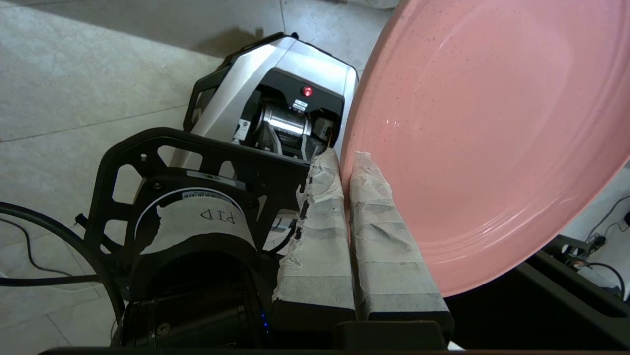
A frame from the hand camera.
Query: Can you tell if the spot at column 143, row 14 is more than 210 centimeters away from the camera?
Options: No | Yes
Result: No
Query: Along the viewing direction, how far away is the spot at column 19, row 146?
Options: 18.2 centimeters | 93.5 centimeters | 31.4 centimeters | 54.2 centimeters
Result: 93.5 centimeters
Query: does the spot at column 197, row 25 sit closer to the lens than the spot at column 354, row 23 does
Options: No | Yes
Result: Yes
Query: Between the spot at column 143, row 14 and the spot at column 197, row 25, what's the distance?
Options: 13.7 centimeters | 6.4 centimeters
Result: 13.7 centimeters
Query: Estimate the distance between the camera and the spot at column 35, row 108.
Options: 60.4 centimeters | 90.3 centimeters
Result: 90.3 centimeters
Query: Along the viewing direction, how far away is the spot at column 94, row 15?
Options: 36.9 centimeters | 84.8 centimeters | 55.9 centimeters
Result: 84.8 centimeters
